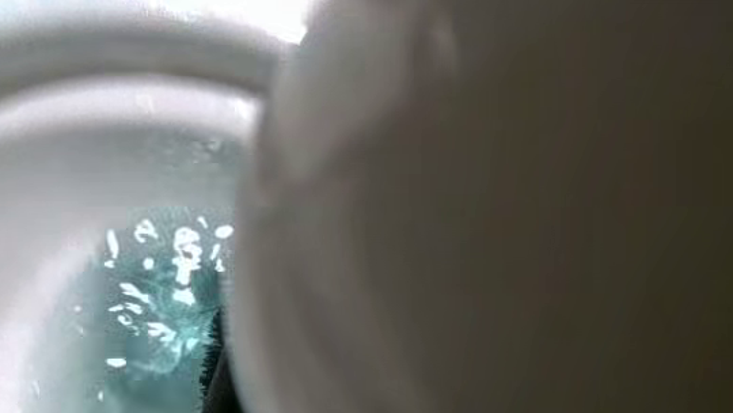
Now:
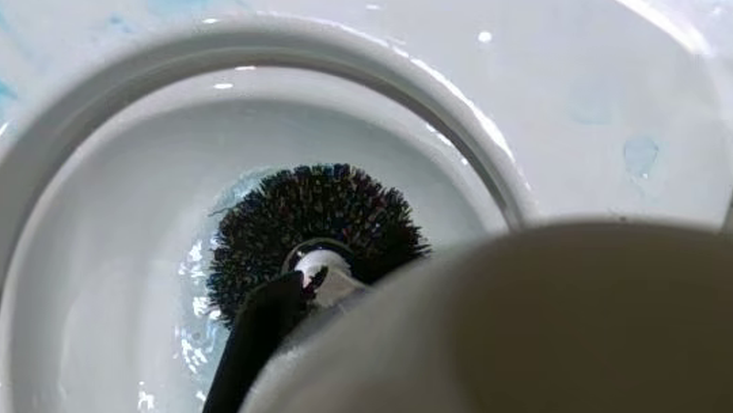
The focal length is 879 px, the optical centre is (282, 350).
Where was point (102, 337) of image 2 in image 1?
out of view
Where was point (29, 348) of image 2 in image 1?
out of view
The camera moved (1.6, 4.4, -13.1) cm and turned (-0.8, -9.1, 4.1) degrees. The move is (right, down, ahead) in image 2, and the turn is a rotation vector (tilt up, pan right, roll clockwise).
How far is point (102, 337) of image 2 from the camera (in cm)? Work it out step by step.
Match in image 1: out of view, so can't triangulate
Depth ~ 52.4 cm
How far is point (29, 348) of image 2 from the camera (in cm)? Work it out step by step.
Match in image 1: out of view, so can't triangulate
Depth ~ 48.2 cm
